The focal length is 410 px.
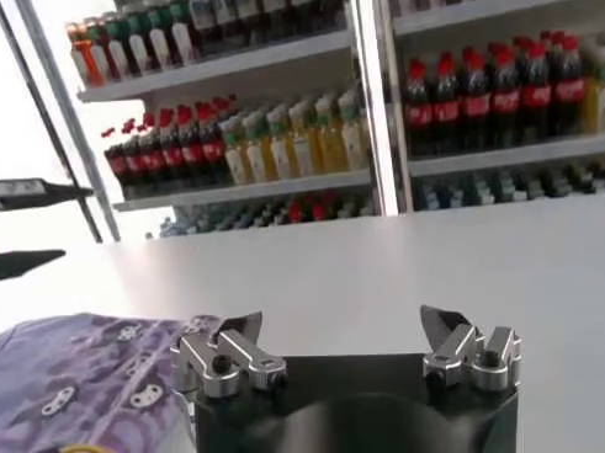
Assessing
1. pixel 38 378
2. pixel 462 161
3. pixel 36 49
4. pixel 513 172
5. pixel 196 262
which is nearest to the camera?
pixel 38 378

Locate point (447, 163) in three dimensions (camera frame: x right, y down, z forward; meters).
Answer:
(0.385, -0.167, 1.056)

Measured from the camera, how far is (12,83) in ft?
7.066

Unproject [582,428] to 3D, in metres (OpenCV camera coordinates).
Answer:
(0.176, 0.128, 0.242)

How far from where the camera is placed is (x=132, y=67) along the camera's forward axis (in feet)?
4.192

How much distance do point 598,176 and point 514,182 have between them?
0.217m

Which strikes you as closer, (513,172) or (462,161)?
(462,161)

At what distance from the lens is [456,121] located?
1.040 metres

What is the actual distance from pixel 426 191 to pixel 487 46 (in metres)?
0.440

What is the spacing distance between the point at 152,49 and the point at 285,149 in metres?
0.494

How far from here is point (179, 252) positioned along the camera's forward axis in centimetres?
66.4

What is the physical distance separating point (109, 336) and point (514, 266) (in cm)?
44.1

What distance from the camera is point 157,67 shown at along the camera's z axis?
1.260 metres

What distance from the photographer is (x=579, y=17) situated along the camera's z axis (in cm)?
114.2

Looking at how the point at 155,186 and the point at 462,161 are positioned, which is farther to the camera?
the point at 155,186

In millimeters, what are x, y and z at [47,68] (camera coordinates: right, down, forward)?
(-1215, -756, 2043)

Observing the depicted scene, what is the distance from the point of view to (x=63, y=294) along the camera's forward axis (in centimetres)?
62.4

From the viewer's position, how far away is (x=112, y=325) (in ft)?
1.544

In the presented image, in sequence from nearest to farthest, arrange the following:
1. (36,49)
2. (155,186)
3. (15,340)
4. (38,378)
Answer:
(38,378) < (15,340) < (155,186) < (36,49)

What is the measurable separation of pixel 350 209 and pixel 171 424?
1.010 meters

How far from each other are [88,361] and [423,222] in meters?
0.433

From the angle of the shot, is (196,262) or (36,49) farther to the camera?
(36,49)

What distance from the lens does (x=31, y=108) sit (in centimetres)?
218.9
